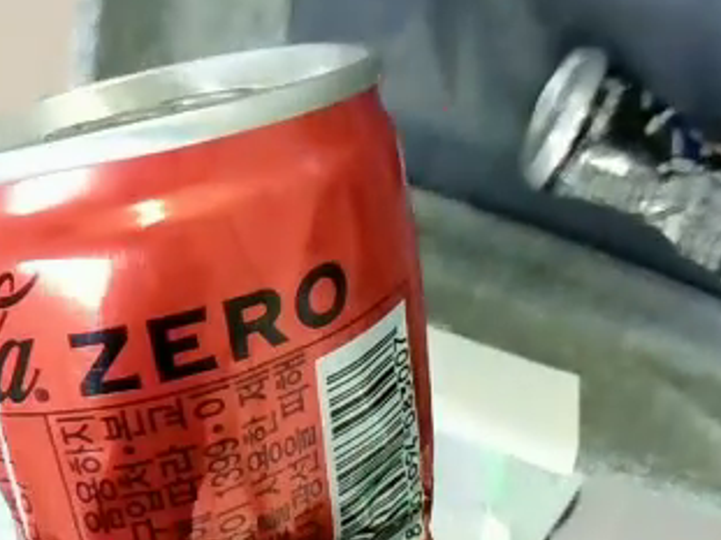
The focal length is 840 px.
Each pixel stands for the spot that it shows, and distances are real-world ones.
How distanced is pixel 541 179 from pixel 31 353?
202mm

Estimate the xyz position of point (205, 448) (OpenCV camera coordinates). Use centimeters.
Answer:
(-1.5, 1.7, 7.8)

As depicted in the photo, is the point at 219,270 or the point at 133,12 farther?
the point at 133,12

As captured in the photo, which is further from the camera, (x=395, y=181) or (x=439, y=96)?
(x=439, y=96)

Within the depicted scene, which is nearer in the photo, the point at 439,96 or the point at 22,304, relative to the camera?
the point at 22,304

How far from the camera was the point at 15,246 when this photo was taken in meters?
0.07

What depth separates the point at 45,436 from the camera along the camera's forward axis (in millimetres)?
77

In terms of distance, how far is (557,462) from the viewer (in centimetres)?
27.6

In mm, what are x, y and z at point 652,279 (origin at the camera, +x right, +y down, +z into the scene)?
(114, 2, 316)

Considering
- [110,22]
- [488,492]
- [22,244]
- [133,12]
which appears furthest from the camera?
[488,492]

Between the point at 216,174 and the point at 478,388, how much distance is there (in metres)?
0.22

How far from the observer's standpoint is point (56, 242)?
71 mm

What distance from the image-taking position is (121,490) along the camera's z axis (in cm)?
7.7

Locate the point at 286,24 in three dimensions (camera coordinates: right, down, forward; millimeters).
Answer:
(-24, -85, 284)

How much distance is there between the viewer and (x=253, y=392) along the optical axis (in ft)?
0.26

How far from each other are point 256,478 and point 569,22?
233 millimetres

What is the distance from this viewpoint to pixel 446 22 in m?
0.28

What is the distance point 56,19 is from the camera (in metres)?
0.30

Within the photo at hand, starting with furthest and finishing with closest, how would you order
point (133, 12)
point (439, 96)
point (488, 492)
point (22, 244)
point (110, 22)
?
1. point (488, 492)
2. point (439, 96)
3. point (133, 12)
4. point (110, 22)
5. point (22, 244)

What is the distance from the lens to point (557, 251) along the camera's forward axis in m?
0.32

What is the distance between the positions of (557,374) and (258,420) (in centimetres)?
23.0

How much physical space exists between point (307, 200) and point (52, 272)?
0.02 meters

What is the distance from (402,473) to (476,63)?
0.22 m
